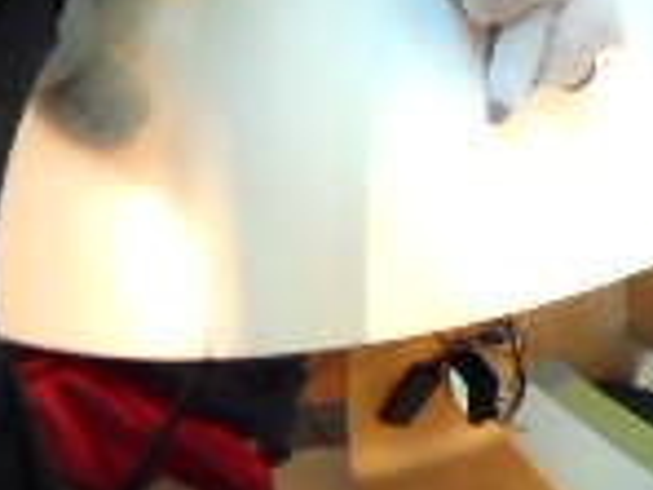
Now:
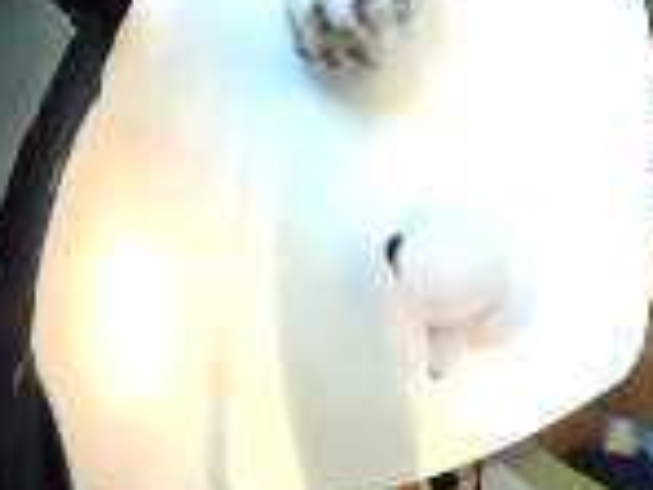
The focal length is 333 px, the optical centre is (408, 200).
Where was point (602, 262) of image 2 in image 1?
out of view
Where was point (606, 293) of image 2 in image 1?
out of view
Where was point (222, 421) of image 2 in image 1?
[216, 180]
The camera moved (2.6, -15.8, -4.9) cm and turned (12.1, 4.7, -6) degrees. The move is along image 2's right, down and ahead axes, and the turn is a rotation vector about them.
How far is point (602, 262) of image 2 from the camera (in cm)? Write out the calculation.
Match in image 1: out of view, so can't triangulate
Depth ~ 39.5 cm
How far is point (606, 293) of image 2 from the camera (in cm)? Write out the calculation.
Match in image 1: out of view, so can't triangulate
Depth ~ 40.5 cm
